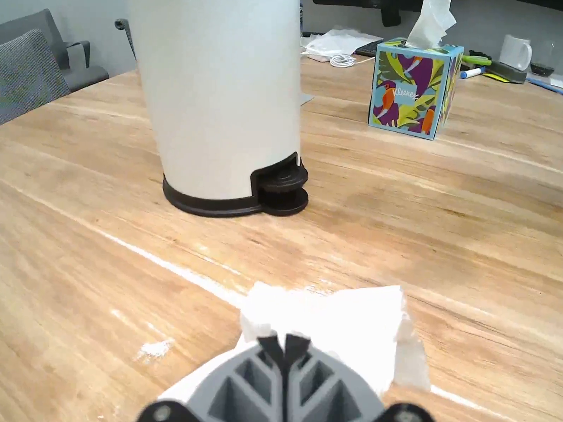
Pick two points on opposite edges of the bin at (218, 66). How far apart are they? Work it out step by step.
Actual size ≈ 15.8 cm
Edge pixels: (139, 72), (300, 66)
Size in the image = sqrt((300 - 139)^2 + (72 - 66)^2) = 161 px
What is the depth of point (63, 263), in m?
0.331
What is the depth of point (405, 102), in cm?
51.8
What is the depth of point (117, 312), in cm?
28.4
